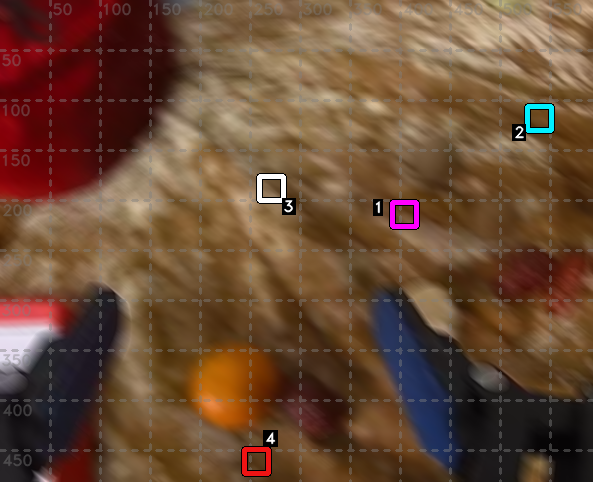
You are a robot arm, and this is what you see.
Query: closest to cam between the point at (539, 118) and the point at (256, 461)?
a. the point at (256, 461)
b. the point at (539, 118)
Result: a
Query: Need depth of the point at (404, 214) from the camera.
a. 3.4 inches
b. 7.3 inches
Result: b
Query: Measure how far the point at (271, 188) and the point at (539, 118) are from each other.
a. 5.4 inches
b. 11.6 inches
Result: a
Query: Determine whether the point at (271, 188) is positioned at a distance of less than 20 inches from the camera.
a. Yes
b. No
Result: a
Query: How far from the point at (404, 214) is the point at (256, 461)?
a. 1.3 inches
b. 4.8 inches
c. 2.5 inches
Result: b
